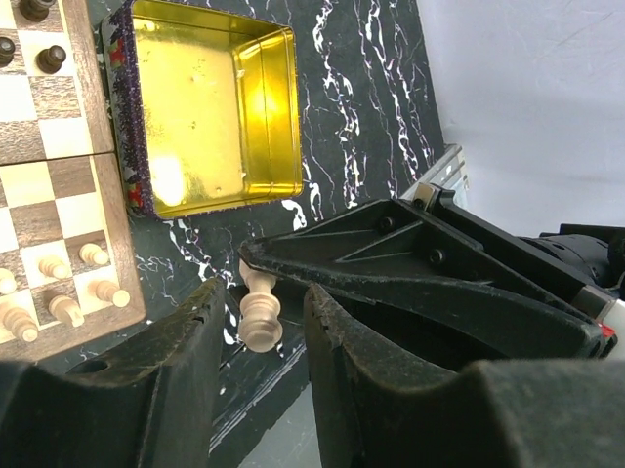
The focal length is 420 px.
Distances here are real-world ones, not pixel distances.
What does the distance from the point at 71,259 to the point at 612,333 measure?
321 millimetres

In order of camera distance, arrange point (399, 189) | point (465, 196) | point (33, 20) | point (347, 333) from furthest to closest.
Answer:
1. point (465, 196)
2. point (399, 189)
3. point (33, 20)
4. point (347, 333)

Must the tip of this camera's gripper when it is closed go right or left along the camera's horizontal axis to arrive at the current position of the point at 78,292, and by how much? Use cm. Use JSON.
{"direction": "left", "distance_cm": 16.2}

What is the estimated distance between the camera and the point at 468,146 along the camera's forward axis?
30.81 inches

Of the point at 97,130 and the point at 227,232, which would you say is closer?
the point at 97,130

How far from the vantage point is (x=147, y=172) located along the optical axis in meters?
0.312

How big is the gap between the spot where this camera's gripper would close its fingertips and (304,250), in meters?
0.031

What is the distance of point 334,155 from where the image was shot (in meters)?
0.555

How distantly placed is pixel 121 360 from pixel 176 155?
33.6cm

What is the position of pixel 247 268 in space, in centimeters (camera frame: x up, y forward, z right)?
(-1.4, 17.4, -2.7)

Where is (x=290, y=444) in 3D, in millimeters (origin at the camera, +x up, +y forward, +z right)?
(-273, 542, -29)

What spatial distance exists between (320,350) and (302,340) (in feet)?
1.502

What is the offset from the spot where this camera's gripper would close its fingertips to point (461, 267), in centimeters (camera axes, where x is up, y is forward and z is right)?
(0.6, 2.7, 7.7)

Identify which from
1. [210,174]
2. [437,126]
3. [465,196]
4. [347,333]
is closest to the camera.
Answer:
[347,333]

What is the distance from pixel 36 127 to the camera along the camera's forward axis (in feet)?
0.906

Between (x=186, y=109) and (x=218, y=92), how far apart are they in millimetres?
43

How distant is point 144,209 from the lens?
12.88 inches

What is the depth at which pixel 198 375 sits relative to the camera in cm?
8.9

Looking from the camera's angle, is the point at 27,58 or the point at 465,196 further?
the point at 465,196

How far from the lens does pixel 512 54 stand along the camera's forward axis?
2.151 ft

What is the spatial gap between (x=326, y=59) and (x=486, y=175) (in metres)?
0.412

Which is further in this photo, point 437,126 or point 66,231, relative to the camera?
point 437,126

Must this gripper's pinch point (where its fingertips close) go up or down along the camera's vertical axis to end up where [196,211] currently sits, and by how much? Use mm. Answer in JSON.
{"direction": "up", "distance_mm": 39}

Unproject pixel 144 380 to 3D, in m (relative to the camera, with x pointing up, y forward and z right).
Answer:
(-0.021, 0.057, -0.024)

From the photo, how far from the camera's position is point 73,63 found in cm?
29.1

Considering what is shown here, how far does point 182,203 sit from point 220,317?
0.927ft

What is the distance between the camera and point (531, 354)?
0.490 ft
